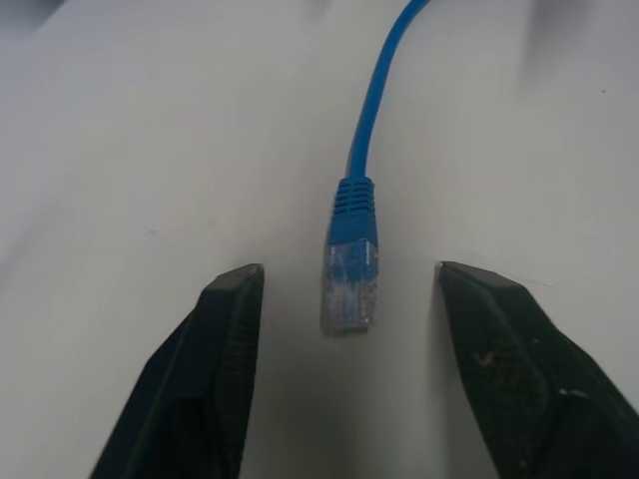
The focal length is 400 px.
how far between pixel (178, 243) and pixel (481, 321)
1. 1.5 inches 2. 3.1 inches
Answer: 2.
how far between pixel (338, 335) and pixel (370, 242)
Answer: 0.9 inches
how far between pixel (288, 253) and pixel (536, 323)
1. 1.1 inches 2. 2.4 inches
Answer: 2.
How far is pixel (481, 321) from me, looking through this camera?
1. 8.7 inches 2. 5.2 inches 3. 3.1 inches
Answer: 3.
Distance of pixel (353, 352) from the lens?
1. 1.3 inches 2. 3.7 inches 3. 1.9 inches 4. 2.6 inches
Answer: 2.
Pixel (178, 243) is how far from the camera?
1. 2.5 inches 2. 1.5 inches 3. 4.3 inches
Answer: 3.
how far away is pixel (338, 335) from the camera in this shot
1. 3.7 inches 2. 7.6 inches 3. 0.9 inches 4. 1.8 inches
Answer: 1.
